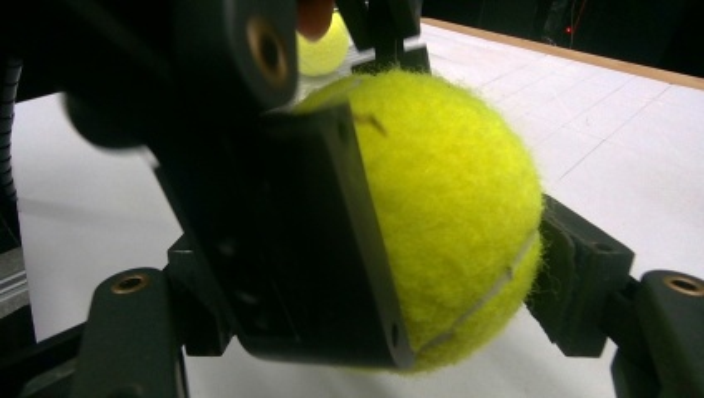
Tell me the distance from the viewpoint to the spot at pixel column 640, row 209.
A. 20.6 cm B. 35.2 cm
A
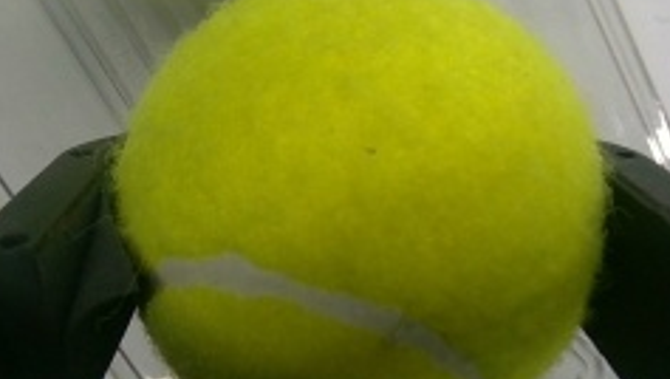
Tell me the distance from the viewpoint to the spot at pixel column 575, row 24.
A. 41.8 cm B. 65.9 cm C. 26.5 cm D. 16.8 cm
D
